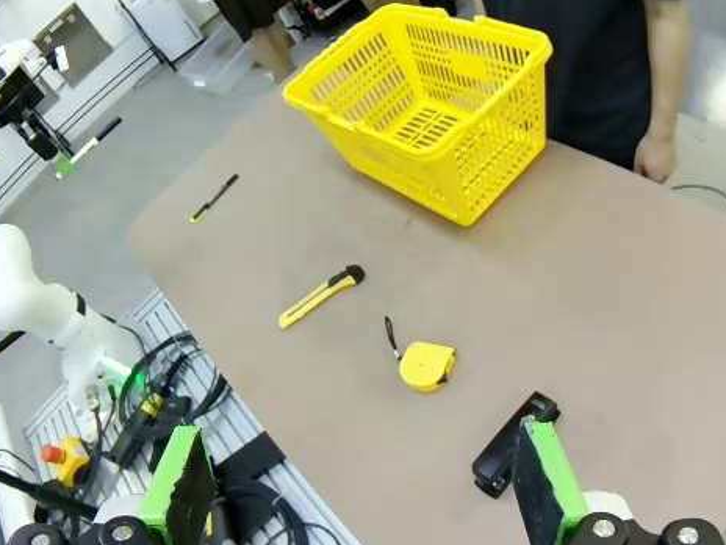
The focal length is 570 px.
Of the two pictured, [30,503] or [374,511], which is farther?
[30,503]

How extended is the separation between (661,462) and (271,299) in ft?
1.959

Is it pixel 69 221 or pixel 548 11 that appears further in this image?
pixel 69 221

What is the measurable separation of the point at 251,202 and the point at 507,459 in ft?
2.249

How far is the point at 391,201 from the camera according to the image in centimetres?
88.6

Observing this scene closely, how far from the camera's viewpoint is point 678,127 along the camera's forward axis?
1.899 meters

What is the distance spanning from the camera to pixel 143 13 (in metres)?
4.074

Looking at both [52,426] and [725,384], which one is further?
[52,426]

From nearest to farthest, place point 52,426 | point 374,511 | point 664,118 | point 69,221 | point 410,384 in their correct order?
point 374,511
point 410,384
point 664,118
point 52,426
point 69,221

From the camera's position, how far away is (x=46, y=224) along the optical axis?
355.8 cm

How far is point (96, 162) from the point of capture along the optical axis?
3.766 metres

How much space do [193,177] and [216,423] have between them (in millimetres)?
537

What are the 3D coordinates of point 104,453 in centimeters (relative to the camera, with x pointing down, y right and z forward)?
(35.1, -49.9, 97.7)

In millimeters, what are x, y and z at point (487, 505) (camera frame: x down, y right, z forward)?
(250, 134, 563)

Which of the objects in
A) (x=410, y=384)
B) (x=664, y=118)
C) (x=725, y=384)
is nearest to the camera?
(x=725, y=384)

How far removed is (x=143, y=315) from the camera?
120.3 cm

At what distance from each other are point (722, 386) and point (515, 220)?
1.187 feet

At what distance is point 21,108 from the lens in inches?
26.09

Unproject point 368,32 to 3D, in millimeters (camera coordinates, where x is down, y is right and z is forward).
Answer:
(-397, 10, 878)

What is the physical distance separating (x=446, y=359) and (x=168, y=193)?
79.3cm

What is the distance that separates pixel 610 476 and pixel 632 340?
0.162 metres

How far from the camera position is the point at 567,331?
2.102 feet

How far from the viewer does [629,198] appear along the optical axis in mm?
706
